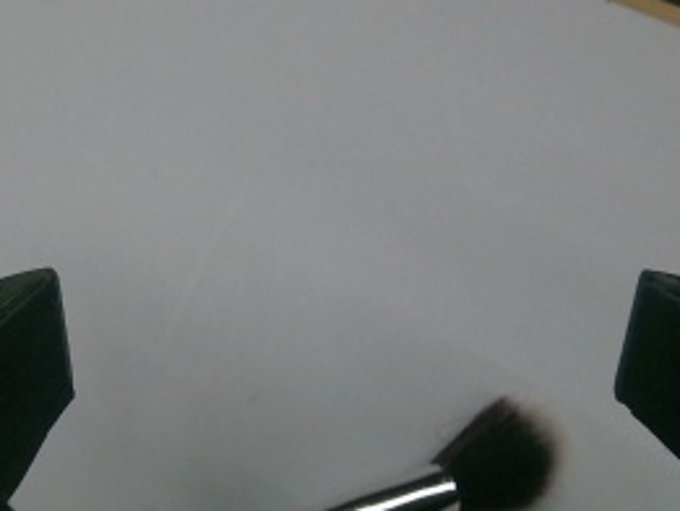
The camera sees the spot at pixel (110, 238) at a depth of 16.5 centimeters.
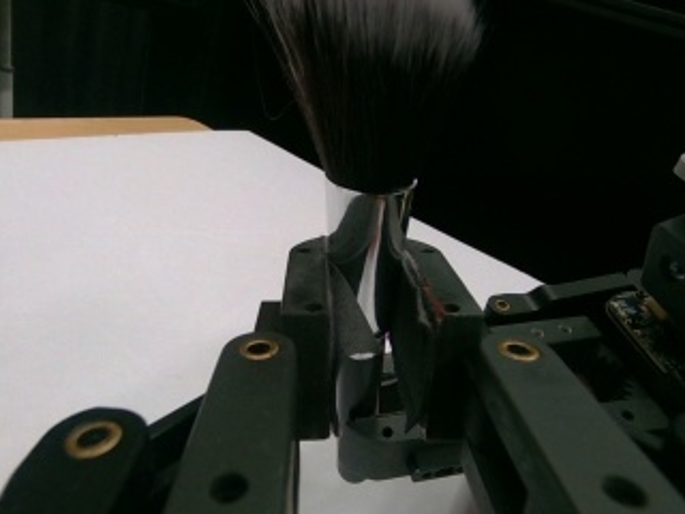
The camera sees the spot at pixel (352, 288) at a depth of 9.9 centimeters.
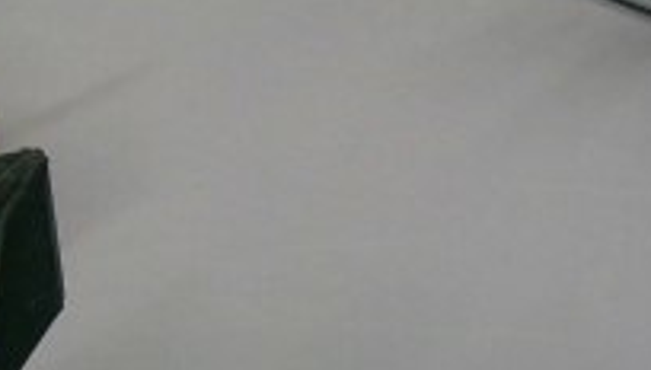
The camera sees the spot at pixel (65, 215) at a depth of 20.0 centimeters.
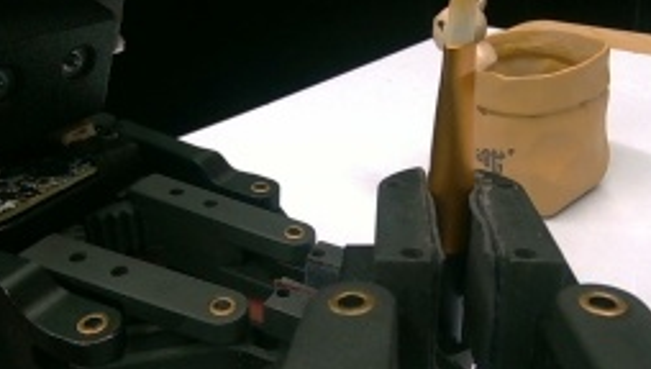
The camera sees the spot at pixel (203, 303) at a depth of 10.8 centimeters.
